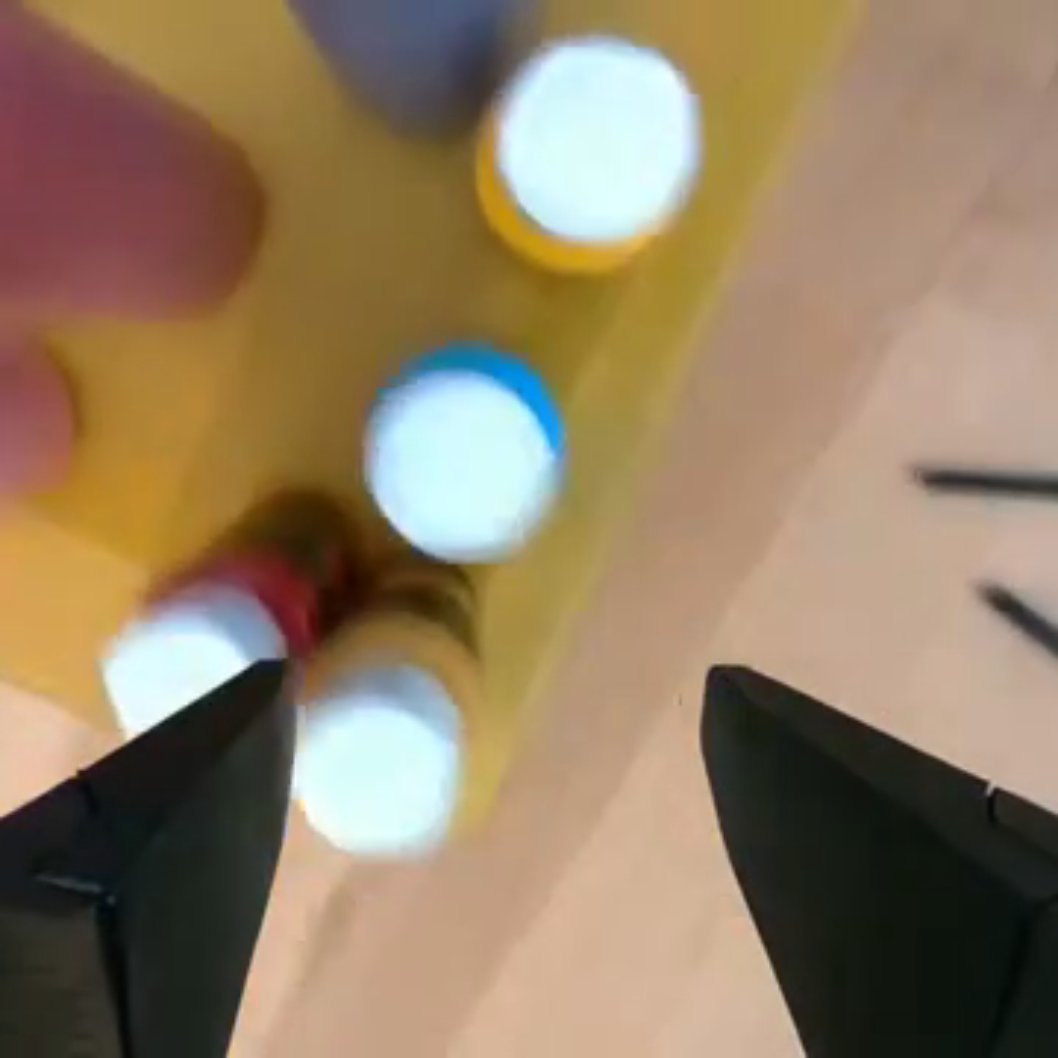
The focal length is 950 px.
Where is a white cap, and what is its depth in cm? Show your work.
Position in the image: (598, 116)
Edges: (501, 139), (700, 139)
Apparent size = 700 − 501 = 199 px
Physical size ≈ 2.7 cm
Depth = focal length × physical size ÷ apparent size = 950 × 2.7 ÷ 199 = 12.9 cm
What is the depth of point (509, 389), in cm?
14.1
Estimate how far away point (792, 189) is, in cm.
22.0
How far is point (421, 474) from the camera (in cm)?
14.1
